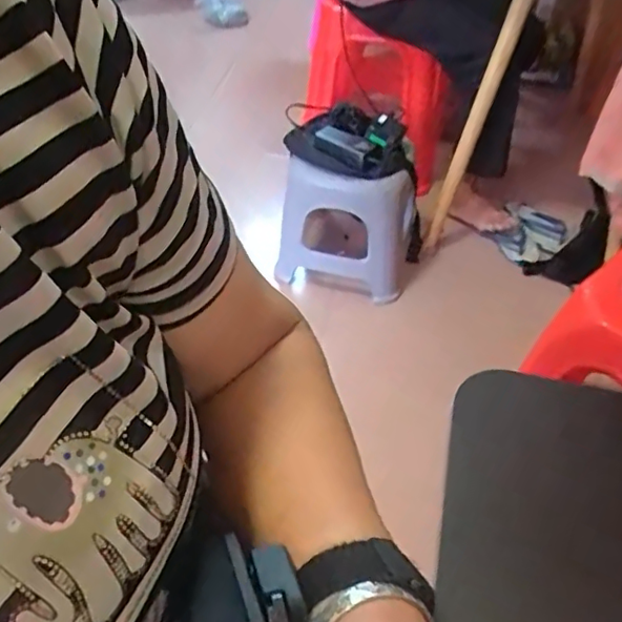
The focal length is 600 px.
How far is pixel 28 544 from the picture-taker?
185 millimetres

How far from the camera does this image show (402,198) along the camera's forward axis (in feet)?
4.230

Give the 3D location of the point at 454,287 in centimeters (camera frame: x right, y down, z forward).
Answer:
(33.8, -5.6, 141.4)

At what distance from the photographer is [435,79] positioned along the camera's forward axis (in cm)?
146.4

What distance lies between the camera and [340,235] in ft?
5.075

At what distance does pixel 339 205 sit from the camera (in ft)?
4.278

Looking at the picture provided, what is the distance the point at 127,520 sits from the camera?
21.1 cm

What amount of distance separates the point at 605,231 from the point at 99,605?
1538 mm

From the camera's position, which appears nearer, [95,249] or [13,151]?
[13,151]

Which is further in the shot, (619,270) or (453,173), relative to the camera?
(453,173)

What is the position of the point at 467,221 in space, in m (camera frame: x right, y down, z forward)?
(0.422, -0.243, 1.622)

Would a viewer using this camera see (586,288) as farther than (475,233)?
No

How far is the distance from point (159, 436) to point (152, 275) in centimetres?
6.7

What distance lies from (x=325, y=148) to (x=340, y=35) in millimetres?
348

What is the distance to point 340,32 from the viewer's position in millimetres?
1433

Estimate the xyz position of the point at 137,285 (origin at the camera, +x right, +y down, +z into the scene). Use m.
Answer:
(-0.070, -0.010, 0.243)

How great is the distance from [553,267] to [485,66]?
1.705 ft

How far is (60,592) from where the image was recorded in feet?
0.621

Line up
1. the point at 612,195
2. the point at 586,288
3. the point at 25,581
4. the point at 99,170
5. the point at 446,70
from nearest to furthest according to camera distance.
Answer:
the point at 25,581
the point at 99,170
the point at 586,288
the point at 612,195
the point at 446,70

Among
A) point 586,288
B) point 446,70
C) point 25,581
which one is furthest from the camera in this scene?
point 446,70

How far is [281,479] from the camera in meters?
0.280

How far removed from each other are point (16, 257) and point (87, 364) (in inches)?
1.66

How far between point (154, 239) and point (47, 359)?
2.70 inches
